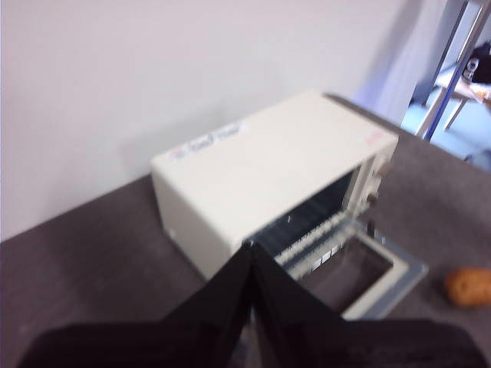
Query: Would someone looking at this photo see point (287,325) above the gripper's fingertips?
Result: no
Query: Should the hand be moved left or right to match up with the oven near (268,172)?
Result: right
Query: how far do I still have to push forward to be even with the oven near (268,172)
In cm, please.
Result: about 37.9 centimeters
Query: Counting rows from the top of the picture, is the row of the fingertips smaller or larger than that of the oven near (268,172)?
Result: larger
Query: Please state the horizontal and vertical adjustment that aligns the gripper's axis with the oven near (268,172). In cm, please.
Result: right by 2.5 centimeters; down by 9.0 centimeters
